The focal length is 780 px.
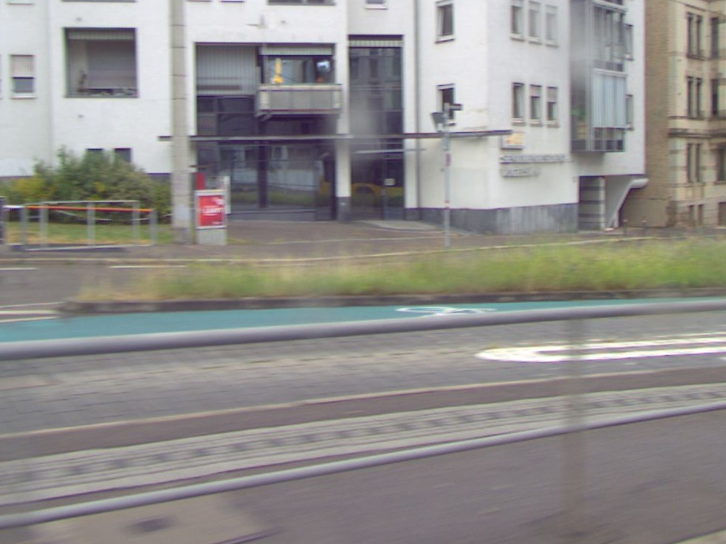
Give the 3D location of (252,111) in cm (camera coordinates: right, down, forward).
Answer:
(-439, -609, 3000)

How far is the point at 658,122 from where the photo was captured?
4176 centimetres

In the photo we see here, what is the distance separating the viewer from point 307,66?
100ft

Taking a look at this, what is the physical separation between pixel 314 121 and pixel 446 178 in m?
5.67

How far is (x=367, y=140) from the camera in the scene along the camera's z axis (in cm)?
3132

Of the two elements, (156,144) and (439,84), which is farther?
(439,84)

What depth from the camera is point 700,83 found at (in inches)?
1719

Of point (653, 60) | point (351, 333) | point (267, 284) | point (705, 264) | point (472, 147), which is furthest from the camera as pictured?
point (653, 60)

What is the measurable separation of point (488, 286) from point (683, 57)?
3601 cm

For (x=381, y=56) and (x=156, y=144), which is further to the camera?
(x=381, y=56)

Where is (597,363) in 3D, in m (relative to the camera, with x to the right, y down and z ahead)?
(2.06, 0.76, 7.15)

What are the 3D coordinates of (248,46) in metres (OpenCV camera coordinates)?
(-4.50, -8.51, 29.66)

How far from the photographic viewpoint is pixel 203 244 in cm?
1930

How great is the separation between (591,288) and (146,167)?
20593 millimetres

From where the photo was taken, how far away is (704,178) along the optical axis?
4464 centimetres

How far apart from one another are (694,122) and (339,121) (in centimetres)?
2317

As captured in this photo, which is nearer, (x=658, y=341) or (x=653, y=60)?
(x=658, y=341)

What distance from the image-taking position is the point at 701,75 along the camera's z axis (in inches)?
1720

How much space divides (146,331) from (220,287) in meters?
1.88

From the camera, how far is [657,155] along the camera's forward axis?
42.0 meters

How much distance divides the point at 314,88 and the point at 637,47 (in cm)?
1812

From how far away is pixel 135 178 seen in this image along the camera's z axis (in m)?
26.2

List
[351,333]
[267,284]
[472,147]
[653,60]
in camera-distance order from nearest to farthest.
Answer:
[351,333] → [267,284] → [472,147] → [653,60]
